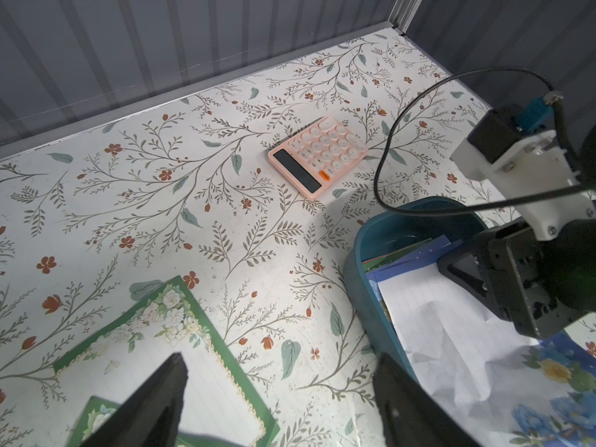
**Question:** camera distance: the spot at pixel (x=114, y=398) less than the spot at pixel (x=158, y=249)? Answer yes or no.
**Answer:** Yes

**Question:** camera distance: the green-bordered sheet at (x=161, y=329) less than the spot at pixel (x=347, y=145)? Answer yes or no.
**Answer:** Yes

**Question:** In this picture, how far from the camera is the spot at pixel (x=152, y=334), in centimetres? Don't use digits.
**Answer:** Twenty-three centimetres

